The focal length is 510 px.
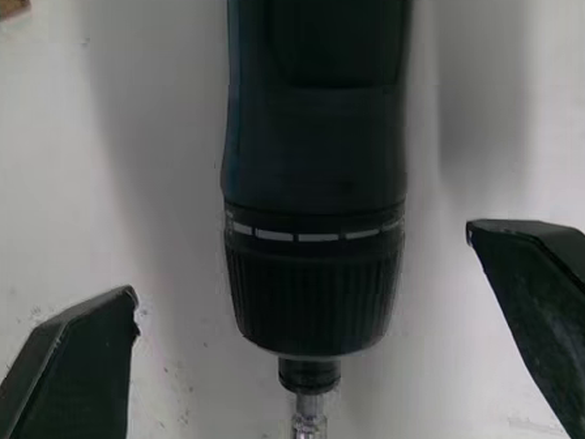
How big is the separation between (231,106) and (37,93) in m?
0.069

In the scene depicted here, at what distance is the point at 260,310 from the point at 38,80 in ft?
0.293

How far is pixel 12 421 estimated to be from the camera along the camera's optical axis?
6.2cm

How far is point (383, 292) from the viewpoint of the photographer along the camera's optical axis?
3.86 inches

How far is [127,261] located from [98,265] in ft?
0.034

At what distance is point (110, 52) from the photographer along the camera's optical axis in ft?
0.417

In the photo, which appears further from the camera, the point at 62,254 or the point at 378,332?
the point at 62,254

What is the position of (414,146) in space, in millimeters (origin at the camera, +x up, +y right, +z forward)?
(16, 27, 115)

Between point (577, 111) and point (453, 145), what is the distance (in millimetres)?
24

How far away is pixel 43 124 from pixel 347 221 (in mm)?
94

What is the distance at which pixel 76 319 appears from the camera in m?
0.082

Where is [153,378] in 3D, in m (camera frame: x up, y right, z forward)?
(-0.050, -0.043, 0.157)

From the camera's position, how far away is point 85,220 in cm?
14.5

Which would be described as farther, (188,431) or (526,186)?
(188,431)

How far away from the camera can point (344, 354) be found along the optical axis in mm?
103

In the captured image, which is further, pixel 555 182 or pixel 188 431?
pixel 188 431

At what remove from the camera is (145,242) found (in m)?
0.142

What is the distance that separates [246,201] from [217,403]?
0.082 m

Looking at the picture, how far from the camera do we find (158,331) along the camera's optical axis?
5.93 inches

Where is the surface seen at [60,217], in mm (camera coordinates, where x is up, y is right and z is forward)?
(1, -68, 146)

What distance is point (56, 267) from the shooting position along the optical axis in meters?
0.152
